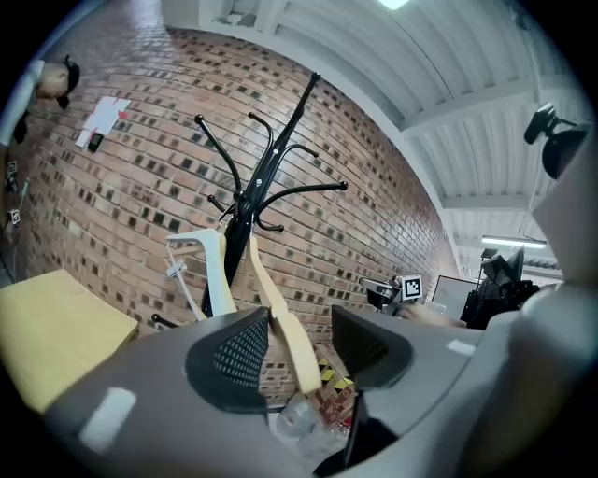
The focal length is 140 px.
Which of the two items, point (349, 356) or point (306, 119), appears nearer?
point (349, 356)

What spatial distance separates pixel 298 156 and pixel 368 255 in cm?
72.7

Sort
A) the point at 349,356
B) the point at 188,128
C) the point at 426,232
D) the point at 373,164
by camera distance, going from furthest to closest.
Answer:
the point at 426,232 → the point at 373,164 → the point at 188,128 → the point at 349,356

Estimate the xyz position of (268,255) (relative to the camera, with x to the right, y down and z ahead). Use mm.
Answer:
(-130, 74, 613)

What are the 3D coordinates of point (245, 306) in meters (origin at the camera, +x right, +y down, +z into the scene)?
(-0.240, 0.311, 0.585)

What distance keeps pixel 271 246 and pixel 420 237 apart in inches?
59.74

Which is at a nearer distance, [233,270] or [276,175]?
[233,270]

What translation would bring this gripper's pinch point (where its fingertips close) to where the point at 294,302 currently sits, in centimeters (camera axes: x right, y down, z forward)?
(-2.5, 27.5, 57.2)

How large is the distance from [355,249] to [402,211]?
62.6 cm

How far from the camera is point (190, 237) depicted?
0.971 ft

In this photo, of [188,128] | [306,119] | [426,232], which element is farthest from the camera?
[426,232]

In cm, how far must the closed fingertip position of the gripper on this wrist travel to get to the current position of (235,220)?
26.5

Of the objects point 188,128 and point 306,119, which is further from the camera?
point 306,119

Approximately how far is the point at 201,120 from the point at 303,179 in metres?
0.495

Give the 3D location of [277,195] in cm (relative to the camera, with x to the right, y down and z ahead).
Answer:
(-5.0, -10.3, 32.4)

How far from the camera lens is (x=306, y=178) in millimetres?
656

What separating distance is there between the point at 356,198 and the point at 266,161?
63.6 cm

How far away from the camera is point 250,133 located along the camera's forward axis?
1.748ft

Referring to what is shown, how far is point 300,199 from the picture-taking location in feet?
2.135

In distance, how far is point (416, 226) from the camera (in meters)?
1.136

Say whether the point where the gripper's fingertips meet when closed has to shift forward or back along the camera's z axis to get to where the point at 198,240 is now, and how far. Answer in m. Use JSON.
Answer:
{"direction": "forward", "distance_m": 0.170}

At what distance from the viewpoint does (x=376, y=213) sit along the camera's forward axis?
86.8 cm

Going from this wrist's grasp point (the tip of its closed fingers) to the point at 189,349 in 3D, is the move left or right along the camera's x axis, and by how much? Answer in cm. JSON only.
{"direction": "left", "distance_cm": 5.4}

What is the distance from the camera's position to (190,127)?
42.4 cm

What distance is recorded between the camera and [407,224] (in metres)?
1.059

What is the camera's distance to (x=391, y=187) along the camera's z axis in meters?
0.928

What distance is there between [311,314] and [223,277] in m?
0.654
